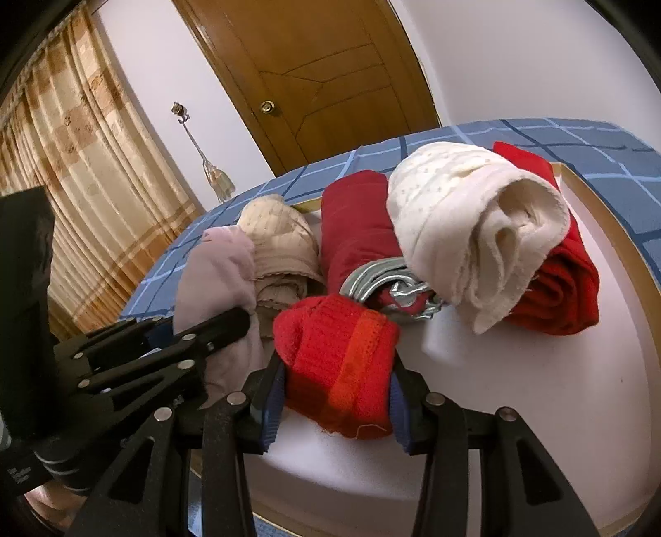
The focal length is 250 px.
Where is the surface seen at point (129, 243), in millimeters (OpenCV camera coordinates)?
(-1204, -250, 1143)

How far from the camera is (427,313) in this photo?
13.7 cm

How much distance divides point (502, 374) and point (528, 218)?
0.076 m

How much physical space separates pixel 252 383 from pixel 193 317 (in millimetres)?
52

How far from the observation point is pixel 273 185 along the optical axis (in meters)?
0.502

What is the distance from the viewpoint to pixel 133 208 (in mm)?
1024

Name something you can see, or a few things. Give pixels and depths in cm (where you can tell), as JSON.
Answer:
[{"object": "shallow drawer", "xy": [607, 231]}, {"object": "bright red roll", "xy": [339, 360], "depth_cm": 9.5}]

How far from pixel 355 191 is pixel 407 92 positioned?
1201mm

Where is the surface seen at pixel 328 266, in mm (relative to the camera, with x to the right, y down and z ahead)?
(-3, -13, 166)

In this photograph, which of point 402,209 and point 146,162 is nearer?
point 402,209

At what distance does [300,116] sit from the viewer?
1.014 m

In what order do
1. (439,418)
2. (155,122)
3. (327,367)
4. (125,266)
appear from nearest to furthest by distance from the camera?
1. (439,418)
2. (327,367)
3. (155,122)
4. (125,266)

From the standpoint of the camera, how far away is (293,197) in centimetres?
38.5

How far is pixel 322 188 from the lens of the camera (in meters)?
0.362

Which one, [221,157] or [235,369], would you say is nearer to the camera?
[235,369]

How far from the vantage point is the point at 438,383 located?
0.380ft

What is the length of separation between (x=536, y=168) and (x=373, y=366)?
6.53 inches

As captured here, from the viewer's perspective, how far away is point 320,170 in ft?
1.463
